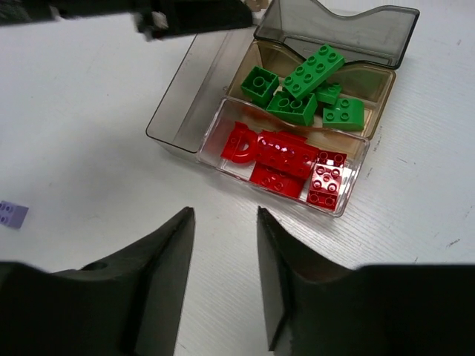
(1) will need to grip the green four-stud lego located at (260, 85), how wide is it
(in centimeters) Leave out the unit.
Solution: 4
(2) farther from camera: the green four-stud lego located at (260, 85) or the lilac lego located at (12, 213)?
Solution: lilac lego
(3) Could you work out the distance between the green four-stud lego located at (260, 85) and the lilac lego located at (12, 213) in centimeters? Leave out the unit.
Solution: 39
